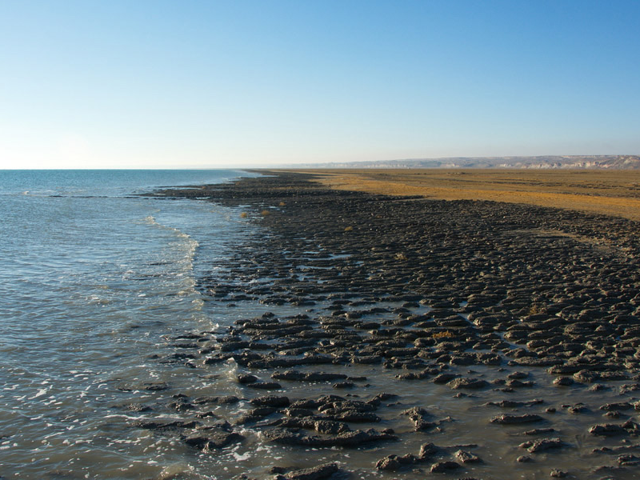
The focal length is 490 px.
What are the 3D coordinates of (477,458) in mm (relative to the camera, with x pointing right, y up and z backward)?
(2194, -3043, -6785)

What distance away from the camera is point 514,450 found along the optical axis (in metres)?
7.01

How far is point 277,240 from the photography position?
27.7 meters

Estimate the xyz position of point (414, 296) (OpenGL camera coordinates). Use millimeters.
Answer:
(3022, -1799, -15500)

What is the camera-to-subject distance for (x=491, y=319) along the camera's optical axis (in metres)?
12.9

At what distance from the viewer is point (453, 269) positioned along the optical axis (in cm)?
1914

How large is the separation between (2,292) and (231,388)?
1184 centimetres

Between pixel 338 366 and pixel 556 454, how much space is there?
451 centimetres

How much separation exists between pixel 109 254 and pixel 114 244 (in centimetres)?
322

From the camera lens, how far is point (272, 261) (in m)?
21.7

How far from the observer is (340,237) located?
28.3 metres

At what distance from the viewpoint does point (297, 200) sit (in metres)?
55.9

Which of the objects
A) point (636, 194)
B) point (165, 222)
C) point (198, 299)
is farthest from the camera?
point (636, 194)

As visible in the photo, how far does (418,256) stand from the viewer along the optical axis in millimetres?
21844

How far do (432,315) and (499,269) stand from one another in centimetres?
679

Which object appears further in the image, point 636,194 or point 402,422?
point 636,194

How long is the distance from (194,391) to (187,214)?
3728 centimetres

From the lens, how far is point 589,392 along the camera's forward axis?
8867 mm

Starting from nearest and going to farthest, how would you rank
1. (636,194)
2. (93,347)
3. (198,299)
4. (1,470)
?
(1,470) < (93,347) < (198,299) < (636,194)

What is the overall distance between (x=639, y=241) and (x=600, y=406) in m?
19.3

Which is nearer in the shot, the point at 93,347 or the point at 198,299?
the point at 93,347

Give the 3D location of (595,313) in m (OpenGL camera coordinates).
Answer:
(7.48, -1.99, -13.20)

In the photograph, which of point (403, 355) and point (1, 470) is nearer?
point (1, 470)
